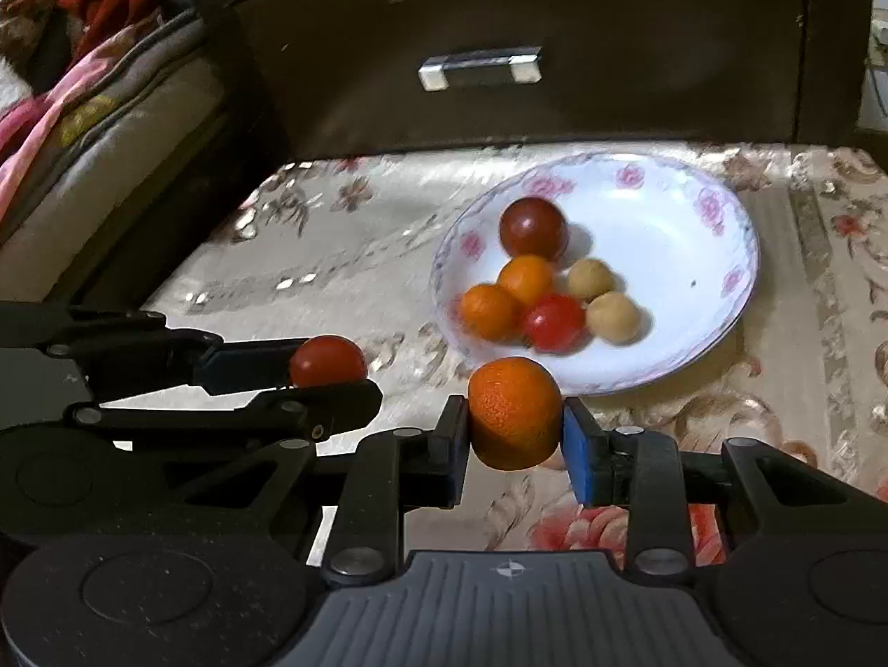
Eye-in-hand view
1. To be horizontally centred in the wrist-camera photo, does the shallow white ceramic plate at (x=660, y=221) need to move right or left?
left
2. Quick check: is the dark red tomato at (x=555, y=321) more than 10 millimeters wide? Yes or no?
yes
